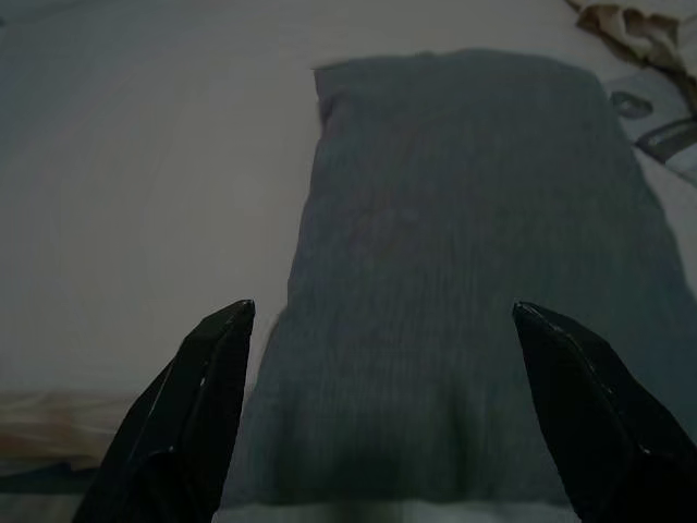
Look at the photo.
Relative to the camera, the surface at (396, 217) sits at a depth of 11.3 inches.
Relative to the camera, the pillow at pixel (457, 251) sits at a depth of 10.3 inches.
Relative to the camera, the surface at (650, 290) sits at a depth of 9.3 inches.
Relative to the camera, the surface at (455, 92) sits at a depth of 14.5 inches.
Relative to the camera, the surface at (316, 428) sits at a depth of 8.5 inches.
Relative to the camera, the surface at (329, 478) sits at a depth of 8.3 inches.
